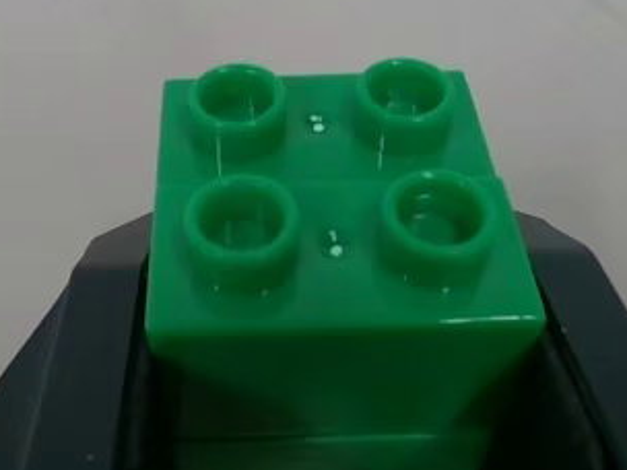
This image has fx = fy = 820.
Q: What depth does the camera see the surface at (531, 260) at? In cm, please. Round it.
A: 8 centimetres
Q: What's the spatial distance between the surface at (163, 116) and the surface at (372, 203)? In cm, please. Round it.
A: 3 centimetres
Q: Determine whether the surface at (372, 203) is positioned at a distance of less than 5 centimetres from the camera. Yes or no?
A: no
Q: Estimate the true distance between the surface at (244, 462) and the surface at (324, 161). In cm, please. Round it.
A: 3 centimetres
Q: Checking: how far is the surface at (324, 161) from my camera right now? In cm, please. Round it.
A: 8 centimetres
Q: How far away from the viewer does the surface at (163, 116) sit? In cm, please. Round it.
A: 9 centimetres
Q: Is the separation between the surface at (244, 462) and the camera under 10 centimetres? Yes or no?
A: yes
